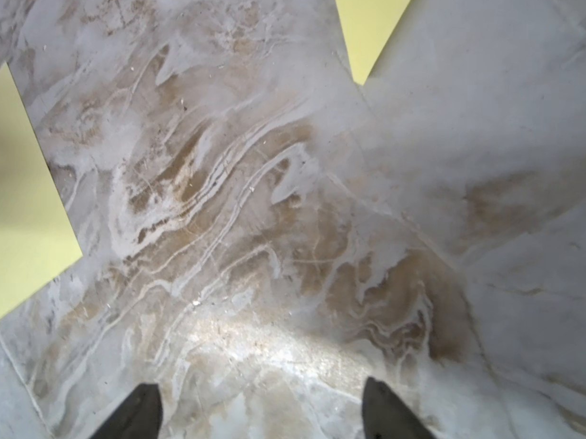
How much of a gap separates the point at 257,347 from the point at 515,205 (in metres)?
0.13

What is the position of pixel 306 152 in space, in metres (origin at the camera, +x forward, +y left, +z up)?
(0.155, -0.006, 0.030)

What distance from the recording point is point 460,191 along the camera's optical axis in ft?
0.46

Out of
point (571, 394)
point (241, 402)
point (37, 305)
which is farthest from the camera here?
point (37, 305)

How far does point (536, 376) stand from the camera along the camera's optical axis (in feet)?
0.44

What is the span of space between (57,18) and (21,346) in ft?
0.68

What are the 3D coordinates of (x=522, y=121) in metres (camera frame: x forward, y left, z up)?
(0.134, -0.089, 0.036)

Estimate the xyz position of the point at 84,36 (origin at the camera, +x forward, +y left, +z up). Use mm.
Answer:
(188, 132, 107)

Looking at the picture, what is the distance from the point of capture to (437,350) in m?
0.14

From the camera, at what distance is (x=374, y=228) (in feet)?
0.48

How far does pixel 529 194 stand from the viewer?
0.13 meters

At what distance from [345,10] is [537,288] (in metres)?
0.13

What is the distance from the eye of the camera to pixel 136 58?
0.585ft

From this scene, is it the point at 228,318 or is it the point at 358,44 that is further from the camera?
the point at 228,318

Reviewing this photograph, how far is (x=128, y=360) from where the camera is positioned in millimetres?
182

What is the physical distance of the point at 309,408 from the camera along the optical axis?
15.6 cm

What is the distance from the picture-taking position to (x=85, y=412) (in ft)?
0.62

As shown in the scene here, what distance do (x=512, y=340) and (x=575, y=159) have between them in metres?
0.07

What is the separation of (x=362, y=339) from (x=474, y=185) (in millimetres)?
78

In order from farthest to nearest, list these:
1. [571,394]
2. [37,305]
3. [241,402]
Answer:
[37,305], [241,402], [571,394]

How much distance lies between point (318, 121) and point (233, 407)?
0.467ft

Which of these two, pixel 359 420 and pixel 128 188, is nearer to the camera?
pixel 359 420

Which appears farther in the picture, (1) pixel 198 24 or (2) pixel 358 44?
(1) pixel 198 24
